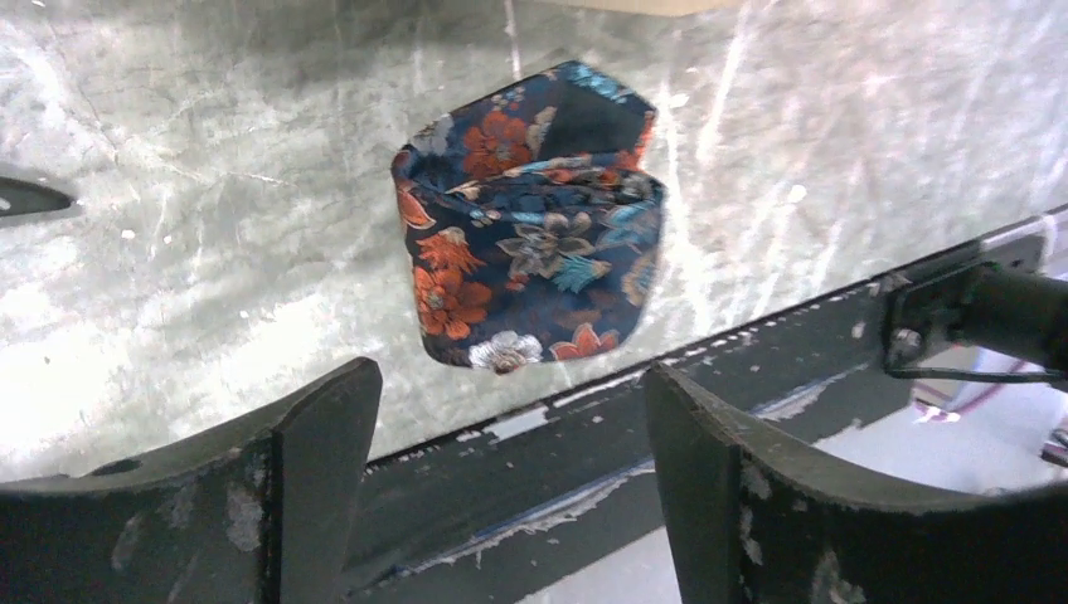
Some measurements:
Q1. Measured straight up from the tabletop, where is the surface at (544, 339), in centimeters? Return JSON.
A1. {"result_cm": 5.0}

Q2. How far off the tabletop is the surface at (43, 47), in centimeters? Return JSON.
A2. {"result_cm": 0.0}

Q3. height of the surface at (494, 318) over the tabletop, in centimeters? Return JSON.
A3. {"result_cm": 4.7}

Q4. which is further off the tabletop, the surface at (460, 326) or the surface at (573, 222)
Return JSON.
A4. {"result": "surface at (573, 222)"}

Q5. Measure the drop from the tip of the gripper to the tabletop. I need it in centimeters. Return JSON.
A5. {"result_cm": 9.5}

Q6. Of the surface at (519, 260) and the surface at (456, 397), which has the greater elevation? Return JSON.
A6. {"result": "surface at (519, 260)"}

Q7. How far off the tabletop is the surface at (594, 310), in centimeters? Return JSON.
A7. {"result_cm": 5.5}

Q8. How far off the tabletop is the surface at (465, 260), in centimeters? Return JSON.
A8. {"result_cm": 4.7}

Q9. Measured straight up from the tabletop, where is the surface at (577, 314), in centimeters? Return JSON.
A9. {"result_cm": 5.3}

